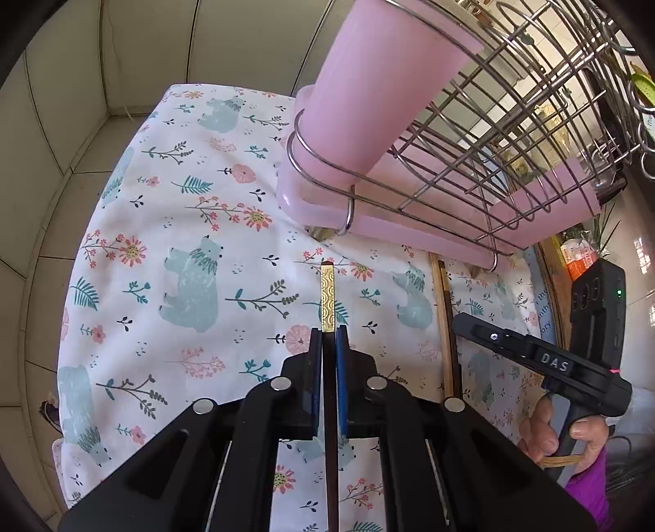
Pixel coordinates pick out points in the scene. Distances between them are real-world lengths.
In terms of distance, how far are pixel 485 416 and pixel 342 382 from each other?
0.694ft

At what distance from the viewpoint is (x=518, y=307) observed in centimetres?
27.0

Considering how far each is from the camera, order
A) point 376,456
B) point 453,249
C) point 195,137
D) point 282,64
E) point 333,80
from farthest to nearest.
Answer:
point 282,64, point 453,249, point 195,137, point 376,456, point 333,80

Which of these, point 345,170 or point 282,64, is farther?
point 282,64

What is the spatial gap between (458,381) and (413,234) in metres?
0.129

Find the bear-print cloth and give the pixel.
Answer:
(184,246)

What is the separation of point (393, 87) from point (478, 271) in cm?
23.8

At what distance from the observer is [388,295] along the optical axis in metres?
0.191

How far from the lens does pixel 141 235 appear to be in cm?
13.4

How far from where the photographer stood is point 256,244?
0.547 ft

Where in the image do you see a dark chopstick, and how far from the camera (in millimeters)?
(328,295), 132 millimeters

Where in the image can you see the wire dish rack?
[491, 143]

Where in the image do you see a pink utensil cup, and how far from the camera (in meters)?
[381, 82], 0.085 meters

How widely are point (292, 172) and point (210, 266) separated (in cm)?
8.1

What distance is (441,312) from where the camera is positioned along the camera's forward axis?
0.656 ft

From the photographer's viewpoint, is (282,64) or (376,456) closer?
(376,456)

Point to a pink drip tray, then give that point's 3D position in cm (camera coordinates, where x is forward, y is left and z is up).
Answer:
(409, 233), at (18.6, -6.3, 2.8)

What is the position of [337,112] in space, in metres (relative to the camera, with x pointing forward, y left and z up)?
(0.108, -0.005, 0.079)

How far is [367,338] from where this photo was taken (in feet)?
0.565

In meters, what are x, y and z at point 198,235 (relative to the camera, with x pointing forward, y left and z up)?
(0.152, 0.086, 0.023)

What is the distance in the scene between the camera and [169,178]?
0.152 m

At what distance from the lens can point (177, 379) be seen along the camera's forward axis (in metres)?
0.115
